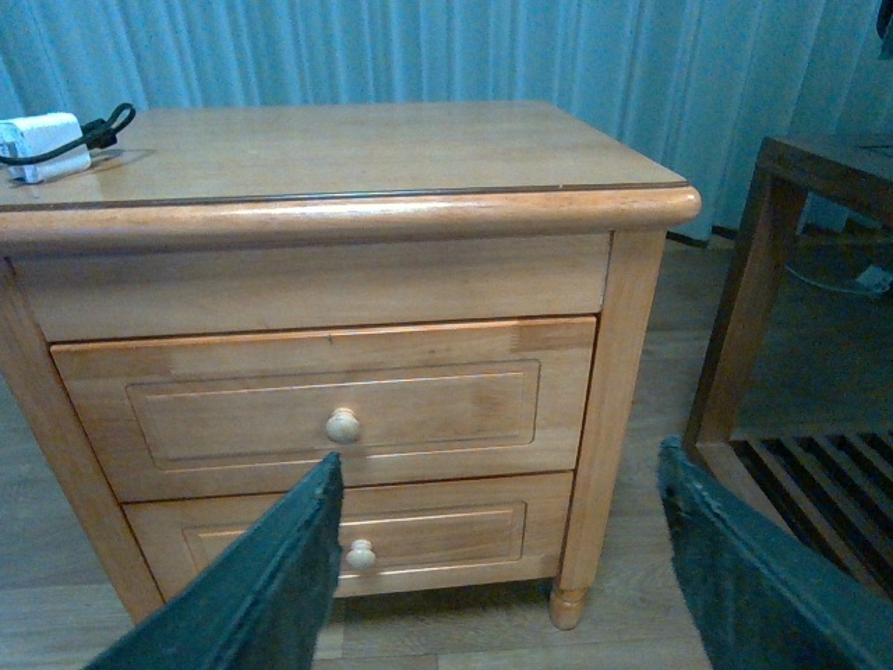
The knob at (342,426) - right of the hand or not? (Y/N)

N

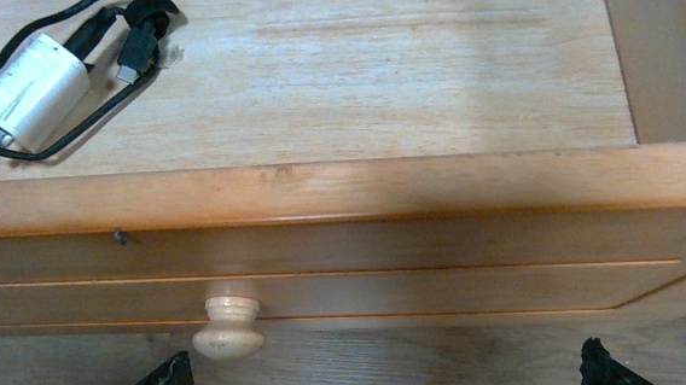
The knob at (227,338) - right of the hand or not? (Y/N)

N

